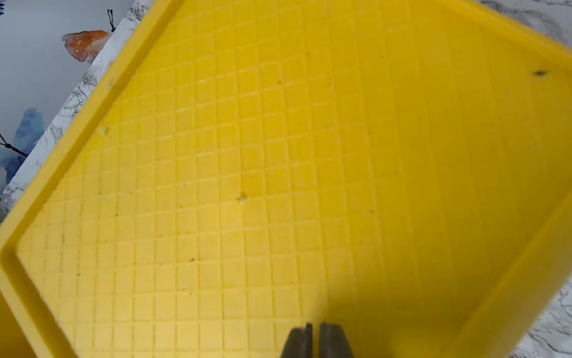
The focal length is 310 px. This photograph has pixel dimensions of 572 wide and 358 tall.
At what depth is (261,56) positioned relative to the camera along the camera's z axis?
12.4cm

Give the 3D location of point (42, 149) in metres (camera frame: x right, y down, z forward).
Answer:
(-0.371, -0.043, 0.493)

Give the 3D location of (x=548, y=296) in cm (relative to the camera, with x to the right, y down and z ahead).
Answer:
(7.0, 2.9, 7.7)

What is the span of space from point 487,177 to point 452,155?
0.012m

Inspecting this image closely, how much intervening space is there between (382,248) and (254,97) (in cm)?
7.2

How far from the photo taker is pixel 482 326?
0.269 feet

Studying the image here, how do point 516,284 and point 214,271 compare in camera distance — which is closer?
point 516,284

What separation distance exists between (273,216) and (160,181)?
0.054 m

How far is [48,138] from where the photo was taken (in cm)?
49.2

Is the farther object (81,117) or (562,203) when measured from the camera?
(81,117)

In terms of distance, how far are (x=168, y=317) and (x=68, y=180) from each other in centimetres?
8.2

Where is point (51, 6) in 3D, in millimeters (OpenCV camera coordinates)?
(-343, -237, 469)

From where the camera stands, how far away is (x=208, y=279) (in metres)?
0.119

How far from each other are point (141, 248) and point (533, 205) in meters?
0.141

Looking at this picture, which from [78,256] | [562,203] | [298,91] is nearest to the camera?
[562,203]

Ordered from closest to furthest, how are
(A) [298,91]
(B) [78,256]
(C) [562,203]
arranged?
(C) [562,203]
(A) [298,91]
(B) [78,256]

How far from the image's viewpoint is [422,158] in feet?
0.314

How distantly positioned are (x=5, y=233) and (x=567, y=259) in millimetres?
226

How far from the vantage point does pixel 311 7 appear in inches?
4.64

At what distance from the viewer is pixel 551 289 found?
77 millimetres

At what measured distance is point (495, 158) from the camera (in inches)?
3.46

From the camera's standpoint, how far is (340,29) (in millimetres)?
112

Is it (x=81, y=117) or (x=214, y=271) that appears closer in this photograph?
(x=214, y=271)
